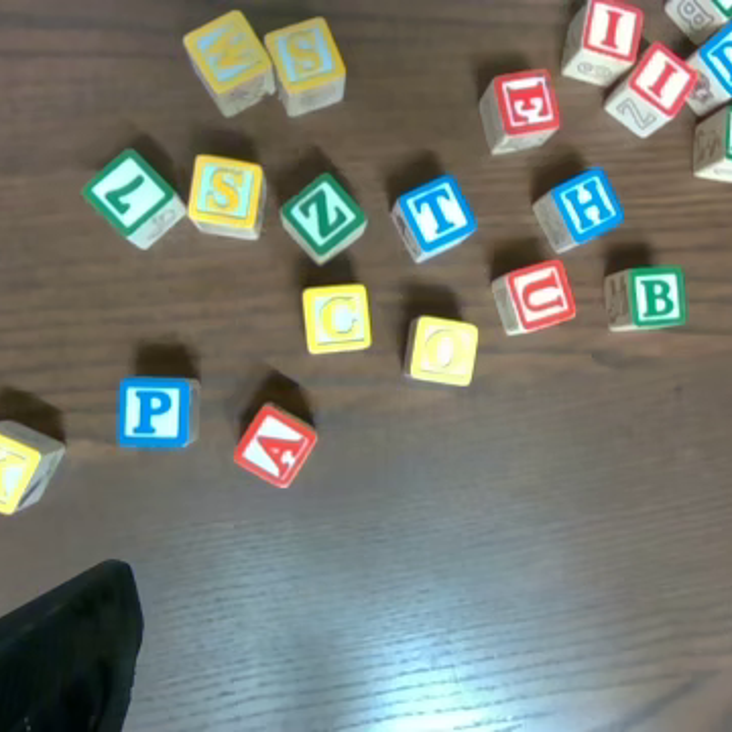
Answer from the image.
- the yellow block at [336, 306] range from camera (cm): 31
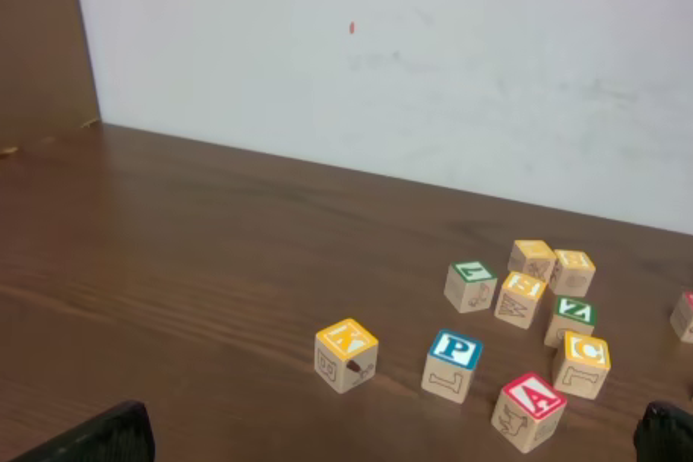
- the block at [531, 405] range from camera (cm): 29
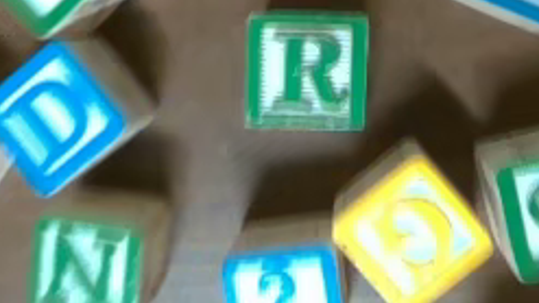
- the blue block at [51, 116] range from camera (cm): 18
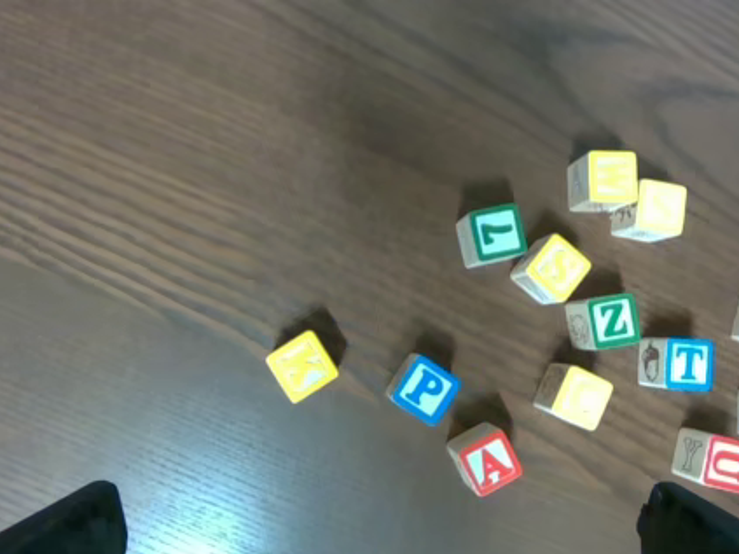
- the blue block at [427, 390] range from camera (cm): 32
